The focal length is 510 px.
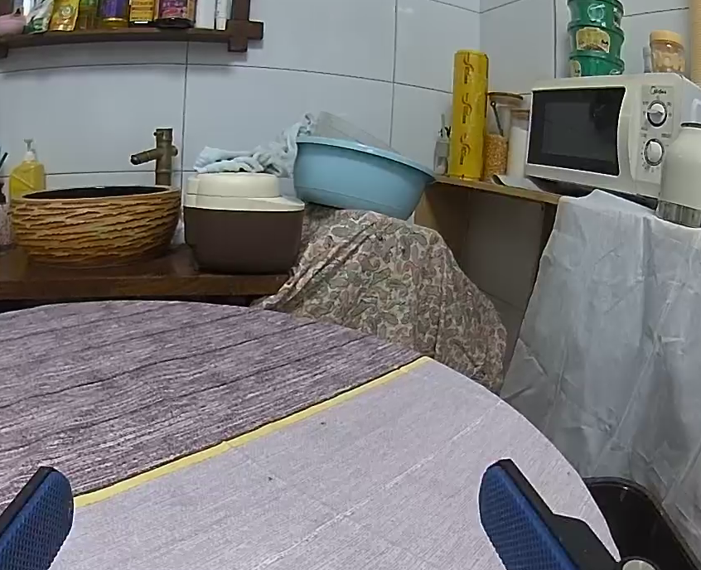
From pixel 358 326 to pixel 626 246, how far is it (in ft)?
1.78

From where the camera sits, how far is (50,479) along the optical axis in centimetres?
8.5

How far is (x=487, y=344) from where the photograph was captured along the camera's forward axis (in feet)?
3.85

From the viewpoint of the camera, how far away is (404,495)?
1.134 feet

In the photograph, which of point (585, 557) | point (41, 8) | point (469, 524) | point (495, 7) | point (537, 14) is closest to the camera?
point (585, 557)

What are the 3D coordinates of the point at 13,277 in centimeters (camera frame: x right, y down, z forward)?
(-63.4, -2.4, 81.3)

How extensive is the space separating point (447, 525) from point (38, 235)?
88.3 cm

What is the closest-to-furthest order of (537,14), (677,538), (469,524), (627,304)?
1. (469,524)
2. (677,538)
3. (627,304)
4. (537,14)

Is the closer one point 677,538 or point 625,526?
point 677,538

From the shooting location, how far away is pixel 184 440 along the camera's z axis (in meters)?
0.38

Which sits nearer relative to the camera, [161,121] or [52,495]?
[52,495]

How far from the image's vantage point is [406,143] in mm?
1473

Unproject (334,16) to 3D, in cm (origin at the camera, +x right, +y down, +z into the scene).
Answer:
(-2.3, -76.5, 131.1)

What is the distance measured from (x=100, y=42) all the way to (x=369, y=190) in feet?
2.68

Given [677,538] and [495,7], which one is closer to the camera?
[677,538]

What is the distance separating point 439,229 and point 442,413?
44.37 inches

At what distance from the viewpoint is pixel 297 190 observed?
1.15 metres

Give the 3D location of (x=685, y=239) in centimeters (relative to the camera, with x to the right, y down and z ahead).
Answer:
(51.8, -7.8, 65.6)

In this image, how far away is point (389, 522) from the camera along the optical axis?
31.4 centimetres

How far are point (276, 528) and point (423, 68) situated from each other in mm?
1425

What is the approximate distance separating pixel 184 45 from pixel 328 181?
1.904ft

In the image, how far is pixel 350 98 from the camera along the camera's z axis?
1385 mm

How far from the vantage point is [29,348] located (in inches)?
19.51
